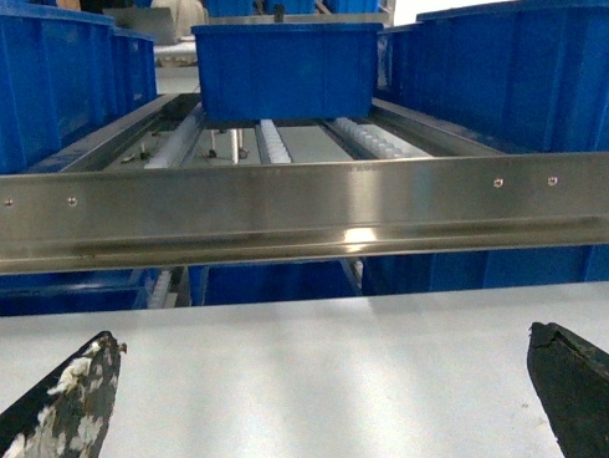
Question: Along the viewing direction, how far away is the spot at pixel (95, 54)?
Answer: 73.0 centimeters

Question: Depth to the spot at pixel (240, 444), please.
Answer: 40.3 centimeters

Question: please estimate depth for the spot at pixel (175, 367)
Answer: 47.9 centimeters

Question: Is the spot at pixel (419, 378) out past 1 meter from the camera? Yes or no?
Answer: No

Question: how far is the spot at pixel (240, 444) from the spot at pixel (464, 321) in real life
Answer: 27.9 centimeters

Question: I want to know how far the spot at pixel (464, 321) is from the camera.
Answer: 55.0 centimeters

